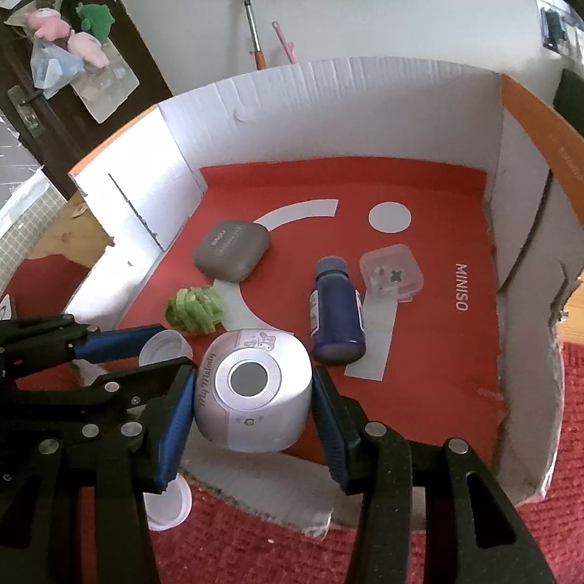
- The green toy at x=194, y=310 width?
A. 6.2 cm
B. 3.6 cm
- B
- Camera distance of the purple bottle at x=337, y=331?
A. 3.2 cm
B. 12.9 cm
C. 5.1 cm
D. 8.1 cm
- B
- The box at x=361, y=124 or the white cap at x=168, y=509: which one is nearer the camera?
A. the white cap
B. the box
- A
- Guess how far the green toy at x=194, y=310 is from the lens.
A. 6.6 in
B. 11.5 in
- A
